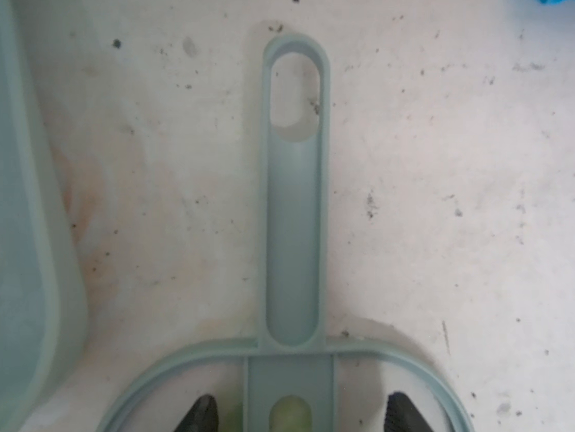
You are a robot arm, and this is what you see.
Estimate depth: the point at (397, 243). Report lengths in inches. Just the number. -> 4
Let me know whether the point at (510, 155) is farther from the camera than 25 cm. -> No
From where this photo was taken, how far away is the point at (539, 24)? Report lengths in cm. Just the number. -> 11
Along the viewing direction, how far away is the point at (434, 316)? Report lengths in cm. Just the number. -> 10
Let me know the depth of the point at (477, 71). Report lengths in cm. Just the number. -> 10
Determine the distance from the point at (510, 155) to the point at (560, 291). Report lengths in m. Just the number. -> 0.04
